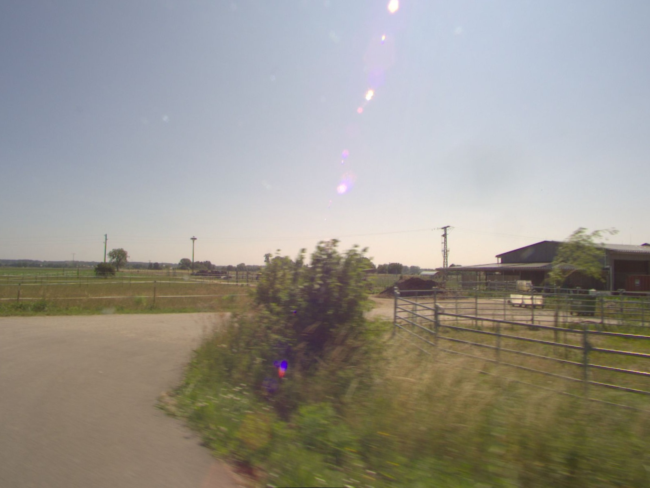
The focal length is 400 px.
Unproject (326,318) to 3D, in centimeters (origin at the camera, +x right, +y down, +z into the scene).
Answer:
(1, 105, 587)

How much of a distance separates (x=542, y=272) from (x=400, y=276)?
26.4 meters

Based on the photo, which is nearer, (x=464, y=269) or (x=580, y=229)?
(x=580, y=229)

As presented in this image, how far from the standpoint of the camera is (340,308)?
6.03m

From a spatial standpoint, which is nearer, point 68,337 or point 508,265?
point 68,337

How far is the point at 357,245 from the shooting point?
20.1 ft

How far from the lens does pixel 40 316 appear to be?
12.0 meters

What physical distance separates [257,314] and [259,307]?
77cm

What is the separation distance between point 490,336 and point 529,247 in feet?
154

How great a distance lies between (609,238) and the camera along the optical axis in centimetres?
1253

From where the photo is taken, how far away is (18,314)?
39.6 feet

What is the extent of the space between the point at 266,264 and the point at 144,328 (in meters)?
4.27

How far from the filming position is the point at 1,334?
8267 millimetres

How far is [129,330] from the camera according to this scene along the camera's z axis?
969 centimetres

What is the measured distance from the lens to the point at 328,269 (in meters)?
5.98

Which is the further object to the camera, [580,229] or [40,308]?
[40,308]

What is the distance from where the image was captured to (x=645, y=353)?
1466 centimetres

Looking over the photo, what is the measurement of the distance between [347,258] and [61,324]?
8.59 meters

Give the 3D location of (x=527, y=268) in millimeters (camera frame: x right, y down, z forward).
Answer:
(23815, 2794, 48053)

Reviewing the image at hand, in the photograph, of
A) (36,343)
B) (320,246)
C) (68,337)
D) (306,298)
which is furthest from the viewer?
(68,337)

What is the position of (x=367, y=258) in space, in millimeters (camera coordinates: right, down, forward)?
(670, 223, 6367)

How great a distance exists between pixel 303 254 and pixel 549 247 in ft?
188

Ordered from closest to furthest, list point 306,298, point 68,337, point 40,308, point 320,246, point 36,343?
point 306,298 → point 320,246 → point 36,343 → point 68,337 → point 40,308
